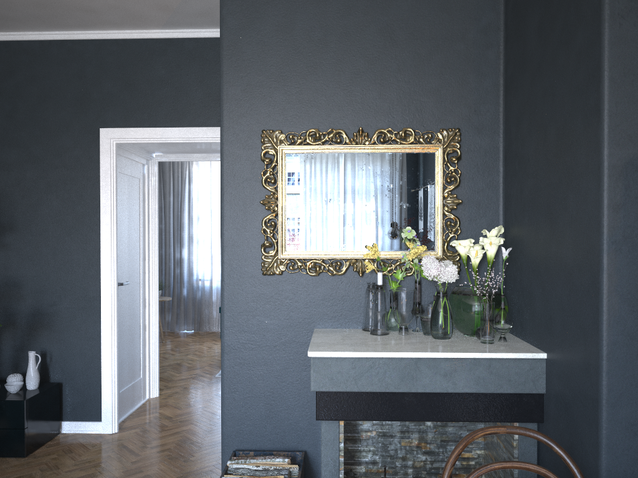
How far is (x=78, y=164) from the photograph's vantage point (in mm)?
4142

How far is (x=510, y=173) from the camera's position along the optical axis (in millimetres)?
2783

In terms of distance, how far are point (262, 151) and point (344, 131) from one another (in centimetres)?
45

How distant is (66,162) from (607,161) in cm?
369

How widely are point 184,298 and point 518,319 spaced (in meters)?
6.86

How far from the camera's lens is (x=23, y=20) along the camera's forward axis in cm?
391

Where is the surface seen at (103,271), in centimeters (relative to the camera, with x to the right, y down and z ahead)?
(-160, 18, 411)

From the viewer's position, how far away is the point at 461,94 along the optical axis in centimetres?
290

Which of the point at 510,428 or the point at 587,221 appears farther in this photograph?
the point at 587,221

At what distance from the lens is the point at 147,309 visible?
16.4 feet

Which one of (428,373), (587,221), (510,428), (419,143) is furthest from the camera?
(419,143)

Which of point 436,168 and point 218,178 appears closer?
point 436,168

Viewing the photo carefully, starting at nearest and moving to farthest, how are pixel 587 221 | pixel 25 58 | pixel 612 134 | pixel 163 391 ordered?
pixel 612 134 < pixel 587 221 < pixel 25 58 < pixel 163 391

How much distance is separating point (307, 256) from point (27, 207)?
2.50m

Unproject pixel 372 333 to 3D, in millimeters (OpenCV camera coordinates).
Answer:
(264, 428, 2741)

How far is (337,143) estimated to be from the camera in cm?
291

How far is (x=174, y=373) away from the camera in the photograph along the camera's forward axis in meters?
5.98

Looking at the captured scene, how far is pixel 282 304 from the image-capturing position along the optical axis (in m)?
2.95

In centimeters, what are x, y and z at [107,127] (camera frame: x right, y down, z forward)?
(-158, -90, 413)

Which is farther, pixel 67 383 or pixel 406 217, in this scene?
pixel 67 383

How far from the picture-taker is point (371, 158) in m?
2.90

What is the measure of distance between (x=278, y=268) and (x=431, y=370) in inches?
39.4

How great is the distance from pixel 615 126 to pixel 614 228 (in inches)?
13.1
